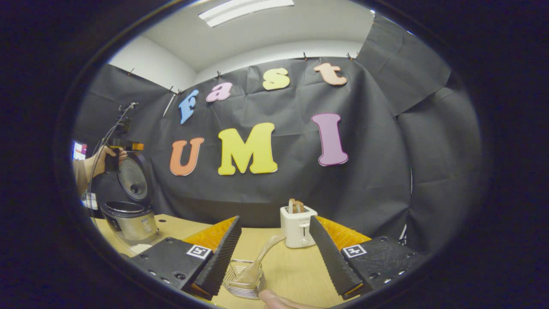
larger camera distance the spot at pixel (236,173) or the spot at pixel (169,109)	The spot at pixel (169,109)
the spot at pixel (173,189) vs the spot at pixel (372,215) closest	The spot at pixel (372,215)
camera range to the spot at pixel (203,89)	1045 millimeters
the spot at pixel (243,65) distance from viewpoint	1711 millimeters
